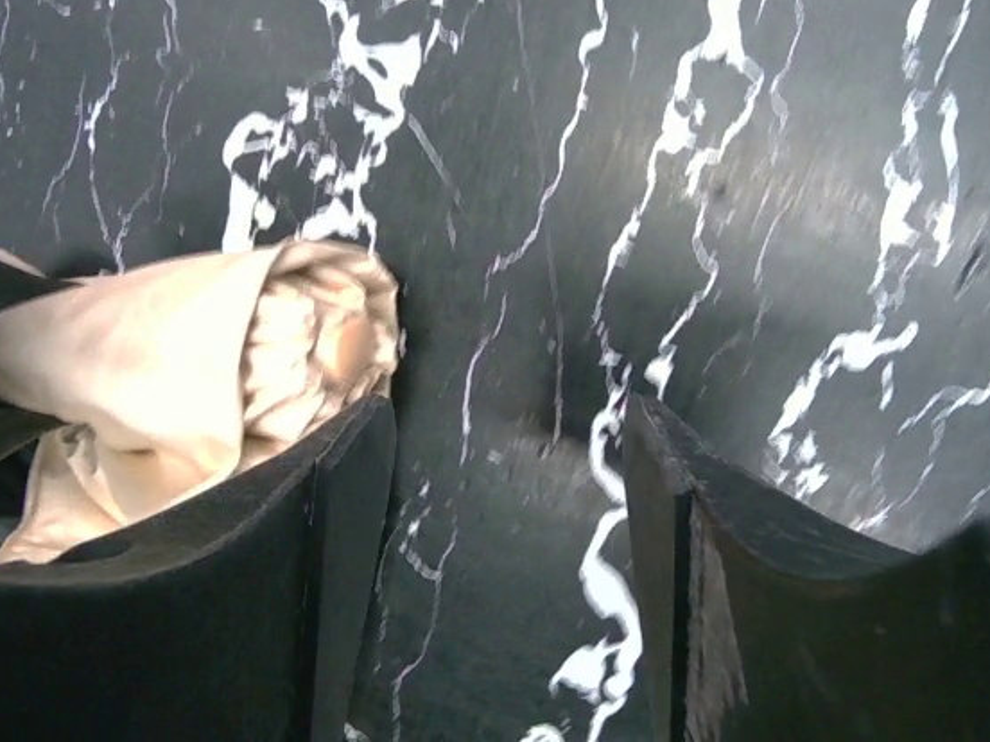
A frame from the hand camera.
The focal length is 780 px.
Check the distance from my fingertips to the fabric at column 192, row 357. About 8.2cm.
